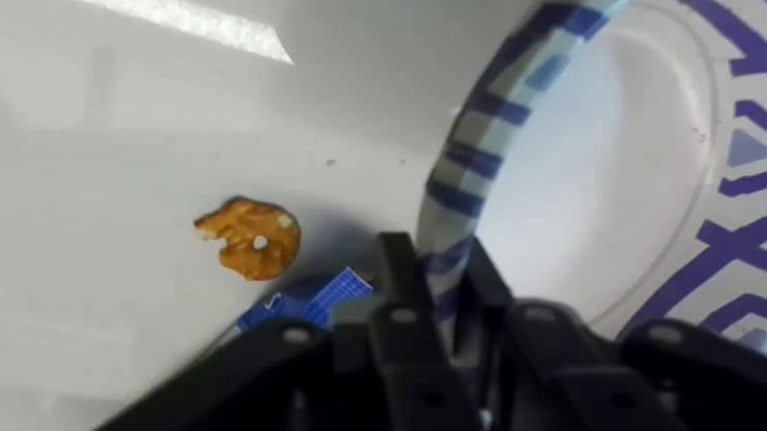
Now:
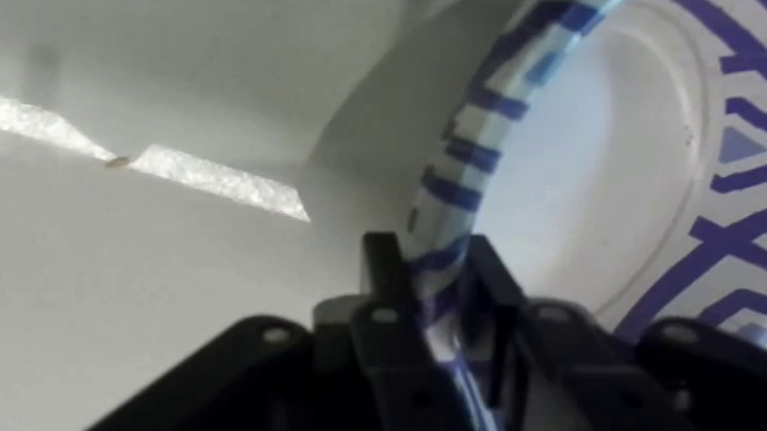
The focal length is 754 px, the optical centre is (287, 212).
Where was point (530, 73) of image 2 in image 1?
moved
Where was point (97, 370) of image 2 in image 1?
[115, 75]
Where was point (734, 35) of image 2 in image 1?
moved
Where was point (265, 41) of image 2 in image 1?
out of view
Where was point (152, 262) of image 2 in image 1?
out of view
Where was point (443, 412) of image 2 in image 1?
on the gripper
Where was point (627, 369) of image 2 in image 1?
on the gripper
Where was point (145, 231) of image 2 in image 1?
out of view
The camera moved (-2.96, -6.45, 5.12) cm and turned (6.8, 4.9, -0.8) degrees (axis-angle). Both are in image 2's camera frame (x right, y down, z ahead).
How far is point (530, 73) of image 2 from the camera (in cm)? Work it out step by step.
Match in image 1: it moved, so can't triangulate
Depth ≈ 14.3 cm
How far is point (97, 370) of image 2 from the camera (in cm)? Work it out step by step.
Match in image 1: (115, 75)
Lens distortion: small
Corrected for the turn = (115, 75) rotated by (-6.8, -4.9, 0.8) degrees = (50, 161)
Parallax in y = 161 - 370 = -209 px
Pixels from centre = 161 - 212 = -51 px
Depth = (focal length × move down - pixels from centre × move ahead) / parallax = (754 × (-6.45) - (-51) × 5.12) / (-209) = (-4863.3 - (-261.12)) / (-209) = -4602.18 / (-209) = 22.0 cm
